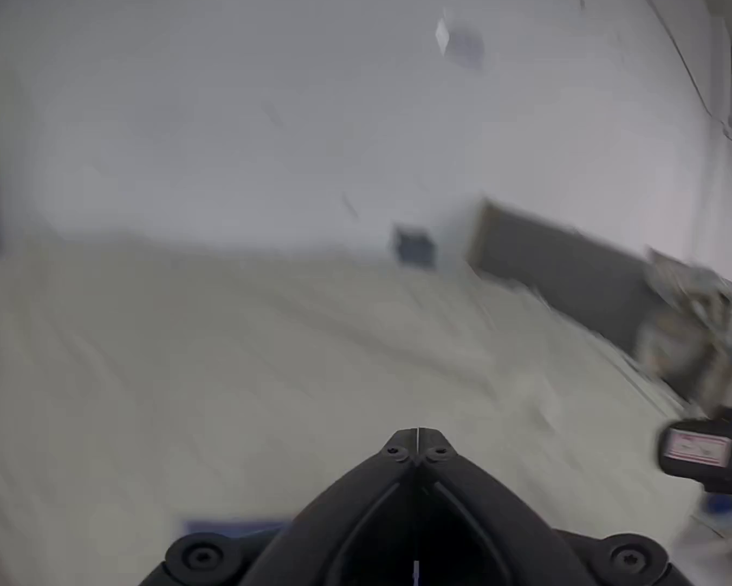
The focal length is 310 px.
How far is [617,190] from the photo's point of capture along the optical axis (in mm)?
1519

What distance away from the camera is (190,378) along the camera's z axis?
0.430m

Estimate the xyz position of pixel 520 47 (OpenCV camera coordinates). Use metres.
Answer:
(0.682, -1.193, 1.037)

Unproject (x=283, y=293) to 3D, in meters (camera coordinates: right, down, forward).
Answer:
(-0.220, 0.000, 0.808)

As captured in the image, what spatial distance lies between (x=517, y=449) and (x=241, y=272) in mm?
852

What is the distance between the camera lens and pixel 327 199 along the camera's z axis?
1.114 meters

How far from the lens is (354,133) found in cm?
104.9

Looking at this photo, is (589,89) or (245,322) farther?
(589,89)

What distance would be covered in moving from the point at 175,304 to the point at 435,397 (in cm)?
59.6

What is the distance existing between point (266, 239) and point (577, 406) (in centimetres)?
107.7

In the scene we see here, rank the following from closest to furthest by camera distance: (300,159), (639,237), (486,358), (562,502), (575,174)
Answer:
1. (562,502)
2. (486,358)
3. (300,159)
4. (575,174)
5. (639,237)

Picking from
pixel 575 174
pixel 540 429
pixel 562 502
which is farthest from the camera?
pixel 575 174

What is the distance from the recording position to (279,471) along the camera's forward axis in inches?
12.68

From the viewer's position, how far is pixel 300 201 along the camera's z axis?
1.088 meters

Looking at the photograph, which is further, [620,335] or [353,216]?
[353,216]

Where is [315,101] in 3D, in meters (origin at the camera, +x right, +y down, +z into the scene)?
(-0.202, -0.678, 0.962)

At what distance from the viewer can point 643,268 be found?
1.963 feet

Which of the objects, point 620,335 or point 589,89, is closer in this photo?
point 620,335

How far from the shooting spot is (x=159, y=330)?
52.6 cm

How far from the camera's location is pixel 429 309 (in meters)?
0.849

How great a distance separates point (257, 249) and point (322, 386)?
0.768 metres

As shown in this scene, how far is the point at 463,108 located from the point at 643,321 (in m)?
1.066

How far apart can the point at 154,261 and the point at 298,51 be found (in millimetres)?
857
